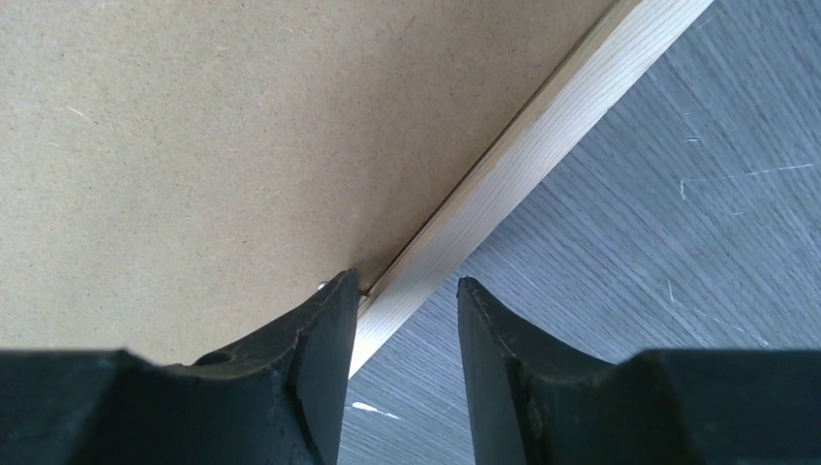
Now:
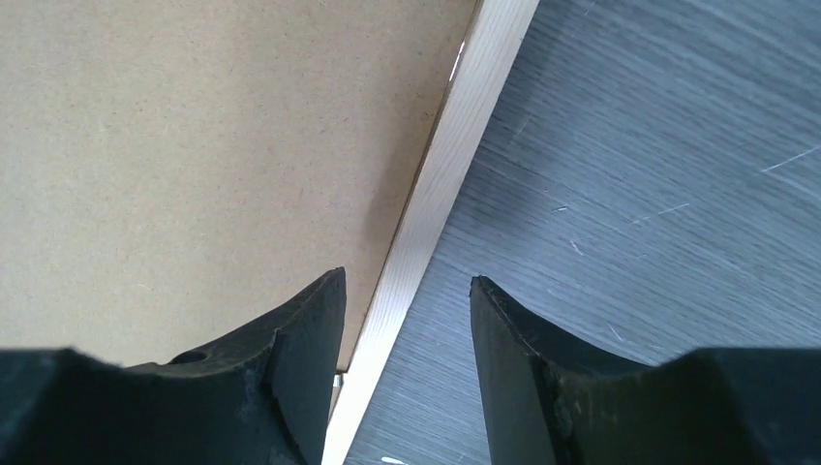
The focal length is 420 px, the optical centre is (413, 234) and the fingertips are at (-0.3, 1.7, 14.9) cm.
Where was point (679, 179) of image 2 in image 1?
[818, 135]
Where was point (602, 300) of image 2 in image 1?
[677, 255]
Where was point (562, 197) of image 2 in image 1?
[699, 125]
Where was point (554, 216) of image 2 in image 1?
[680, 147]
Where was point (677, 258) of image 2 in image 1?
[768, 222]
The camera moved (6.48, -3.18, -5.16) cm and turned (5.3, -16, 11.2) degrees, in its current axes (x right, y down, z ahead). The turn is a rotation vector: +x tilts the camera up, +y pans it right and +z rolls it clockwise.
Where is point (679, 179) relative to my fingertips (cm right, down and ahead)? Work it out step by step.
Same point in image 1: (818, 135)
Lens distortion: small
With the camera's turn undone = (818, 135) rotated by (-5.3, 16, -11.2) degrees = (1074, 25)
Parallax in x = 1074 - 679 = 395 px
Pixels from centre = 1074 - 413 = 661 px
Depth = (focal length * move right - pixels from centre * move ahead) / parallax = (420 * 6.48 - 661 * (-5.16)) / 395 = (2721.6 - (-3410.76)) / 395 = 6132.36 / 395 = 15.5 cm
Right of the camera = (x - centre x) * depth / focal length = (679 - 413) * 15.5 / 420 = 9.8 cm
Down from the camera = (y - centre y) * depth / focal length = (179 - 234) * 15.5 / 420 = -2.0 cm
From the fingertips = (right, down, depth) - fingertips = (9.8, -2.0, 15.5) - (-0.3, 1.7, 14.9) = (10.1, -3.7, 0.6) cm
If I closed now, would that point be between the fingertips? no
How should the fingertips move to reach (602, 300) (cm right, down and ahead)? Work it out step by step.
Same point in image 1: (677, 255)
Lens distortion: small
With the camera's turn undone = (677, 255) rotated by (-5.3, 16, -11.2) degrees = (886, 225)
Parallax in x = 886 - 602 = 284 px
Pixels from centre = 886 - 413 = 473 px
Depth = (focal length * move right - pixels from centre * move ahead) / parallax = (420 * 6.48 - 473 * (-5.16)) / 284 = (2721.6 - (-2440.68)) / 284 = 5162.28 / 284 = 18.2 cm
Right of the camera = (x - centre x) * depth / focal length = (602 - 413) * 18.2 / 420 = 8.2 cm
Down from the camera = (y - centre y) * depth / focal length = (300 - 234) * 18.2 / 420 = 2.9 cm
From the fingertips = (right, down, depth) - fingertips = (8.2, 2.9, 18.2) - (-0.3, 1.7, 14.9) = (8.5, 1.2, 3.3) cm
If I closed now, would that point be between the fingertips? no
